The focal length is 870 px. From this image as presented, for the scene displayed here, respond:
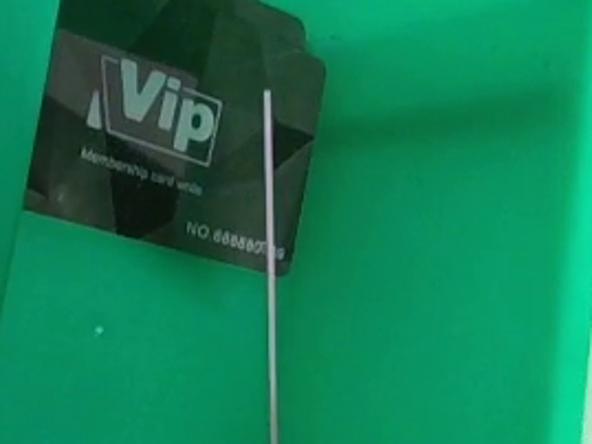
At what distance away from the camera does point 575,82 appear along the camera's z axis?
0.527 feet

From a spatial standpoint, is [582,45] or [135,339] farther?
[135,339]

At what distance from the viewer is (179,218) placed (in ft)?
0.601

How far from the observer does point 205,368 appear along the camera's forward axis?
0.195 metres

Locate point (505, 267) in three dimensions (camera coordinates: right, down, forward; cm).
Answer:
(3.9, 0.9, 16.4)

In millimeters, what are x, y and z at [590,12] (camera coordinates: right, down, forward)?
(55, -39, 161)

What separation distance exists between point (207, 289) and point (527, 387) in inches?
2.94

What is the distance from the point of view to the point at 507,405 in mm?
158

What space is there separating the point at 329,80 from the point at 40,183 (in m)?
0.079

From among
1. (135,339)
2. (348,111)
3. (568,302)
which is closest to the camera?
(568,302)

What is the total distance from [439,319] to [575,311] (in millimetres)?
28

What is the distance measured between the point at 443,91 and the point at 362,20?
2.7 centimetres

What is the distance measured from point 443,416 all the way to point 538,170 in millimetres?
51

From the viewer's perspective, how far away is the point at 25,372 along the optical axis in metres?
0.170

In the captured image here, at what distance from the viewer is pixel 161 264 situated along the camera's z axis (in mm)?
188

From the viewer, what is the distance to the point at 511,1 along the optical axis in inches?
6.80

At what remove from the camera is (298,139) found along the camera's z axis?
0.203m

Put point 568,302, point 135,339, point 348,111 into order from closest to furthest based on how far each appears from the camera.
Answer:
point 568,302 < point 135,339 < point 348,111

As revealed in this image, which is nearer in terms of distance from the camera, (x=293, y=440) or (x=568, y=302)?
(x=568, y=302)

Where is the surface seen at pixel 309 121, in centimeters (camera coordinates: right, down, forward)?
(0.3, -2.4, 20.5)

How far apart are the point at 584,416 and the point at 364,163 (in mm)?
73

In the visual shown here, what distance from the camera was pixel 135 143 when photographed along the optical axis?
17.7cm

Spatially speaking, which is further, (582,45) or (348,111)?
(348,111)
